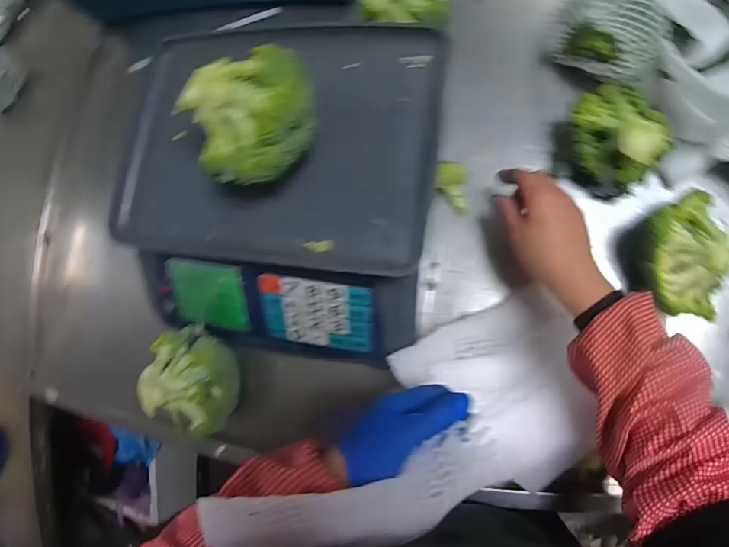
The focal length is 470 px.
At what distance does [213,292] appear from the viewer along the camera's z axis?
482mm

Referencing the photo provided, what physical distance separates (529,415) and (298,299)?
0.810ft

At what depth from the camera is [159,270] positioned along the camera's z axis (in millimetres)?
476

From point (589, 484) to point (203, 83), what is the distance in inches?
21.47

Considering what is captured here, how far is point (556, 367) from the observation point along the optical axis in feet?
1.394

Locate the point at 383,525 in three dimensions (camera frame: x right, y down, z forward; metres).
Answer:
(0.010, 0.180, 0.300)

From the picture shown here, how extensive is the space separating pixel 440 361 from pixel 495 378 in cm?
5.5

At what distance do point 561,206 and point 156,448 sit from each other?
1009 mm

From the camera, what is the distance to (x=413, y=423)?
32.9 centimetres

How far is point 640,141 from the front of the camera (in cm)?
38.0

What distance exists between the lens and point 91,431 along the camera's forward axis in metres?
1.021

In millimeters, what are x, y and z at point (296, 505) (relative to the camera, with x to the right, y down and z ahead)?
(-47, 150, 276)

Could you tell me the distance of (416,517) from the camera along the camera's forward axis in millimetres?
313

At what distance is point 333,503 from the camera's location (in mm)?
284

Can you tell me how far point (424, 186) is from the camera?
38.6cm

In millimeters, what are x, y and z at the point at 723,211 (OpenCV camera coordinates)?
(435, -83, 443)
